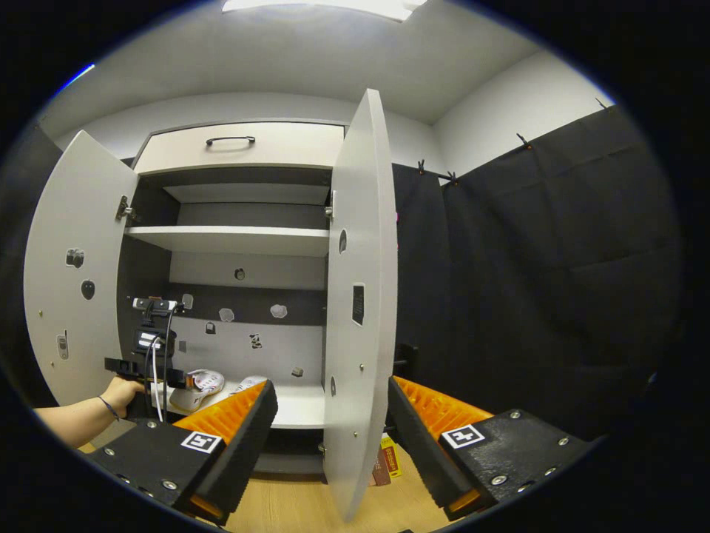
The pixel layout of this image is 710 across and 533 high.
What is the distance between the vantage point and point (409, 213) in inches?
47.06

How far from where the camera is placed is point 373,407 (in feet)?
0.606

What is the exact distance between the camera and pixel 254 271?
782 mm

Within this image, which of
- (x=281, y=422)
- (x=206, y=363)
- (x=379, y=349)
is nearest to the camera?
(x=379, y=349)

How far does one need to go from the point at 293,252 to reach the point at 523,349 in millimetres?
993

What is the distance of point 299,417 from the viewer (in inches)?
18.63

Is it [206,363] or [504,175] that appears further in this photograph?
[504,175]

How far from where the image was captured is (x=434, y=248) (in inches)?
45.75

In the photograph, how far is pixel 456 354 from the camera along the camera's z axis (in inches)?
40.76

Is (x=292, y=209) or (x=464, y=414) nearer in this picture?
(x=464, y=414)

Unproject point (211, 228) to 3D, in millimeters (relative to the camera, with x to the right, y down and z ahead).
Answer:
(-337, -106, 484)

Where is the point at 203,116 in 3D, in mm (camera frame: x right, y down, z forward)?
(-1285, -1546, 1387)

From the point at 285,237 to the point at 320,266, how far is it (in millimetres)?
309

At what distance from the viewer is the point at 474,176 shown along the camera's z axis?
1122mm

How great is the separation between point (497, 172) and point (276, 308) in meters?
1.245

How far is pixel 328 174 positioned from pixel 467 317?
0.947 meters

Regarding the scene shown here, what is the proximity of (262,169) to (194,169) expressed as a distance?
0.625 ft

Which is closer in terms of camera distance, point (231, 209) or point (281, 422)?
point (281, 422)

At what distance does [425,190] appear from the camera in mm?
1254

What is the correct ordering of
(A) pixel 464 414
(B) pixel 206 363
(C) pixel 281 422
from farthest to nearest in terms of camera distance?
1. (B) pixel 206 363
2. (C) pixel 281 422
3. (A) pixel 464 414

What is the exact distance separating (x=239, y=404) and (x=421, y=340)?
40.90 inches

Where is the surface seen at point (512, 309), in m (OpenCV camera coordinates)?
(0.675, 0.199, 0.841)

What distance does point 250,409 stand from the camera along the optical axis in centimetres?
10.3
